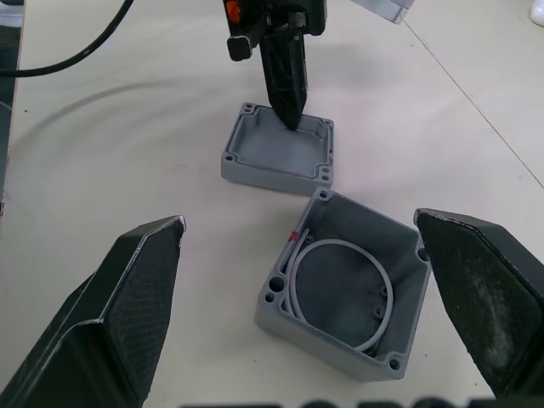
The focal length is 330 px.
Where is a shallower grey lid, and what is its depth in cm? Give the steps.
Pixel: (265, 155)
Endpoints: (229, 140), (332, 160)
Apparent span = √((332 - 229)² + (160 - 140)²) = 105 px
True span ≈ 7.3 cm
Distance from the camera = focal length × true span / apparent span = 330 × 7.3 / 105 = 22.9 cm
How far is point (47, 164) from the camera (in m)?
0.219
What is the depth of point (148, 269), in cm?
7.4
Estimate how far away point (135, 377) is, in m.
0.066
